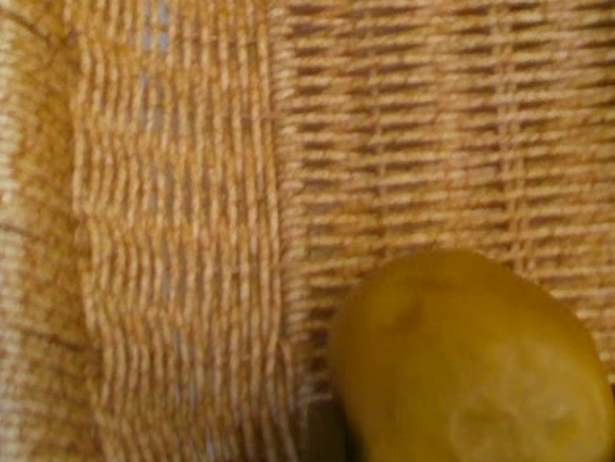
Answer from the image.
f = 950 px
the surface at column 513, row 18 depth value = 234 mm
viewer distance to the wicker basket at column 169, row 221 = 225 mm
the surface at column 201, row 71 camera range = 237 mm
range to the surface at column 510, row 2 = 235 mm
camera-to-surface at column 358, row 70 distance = 237 mm
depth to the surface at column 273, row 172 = 233 mm
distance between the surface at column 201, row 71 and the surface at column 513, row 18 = 76 mm
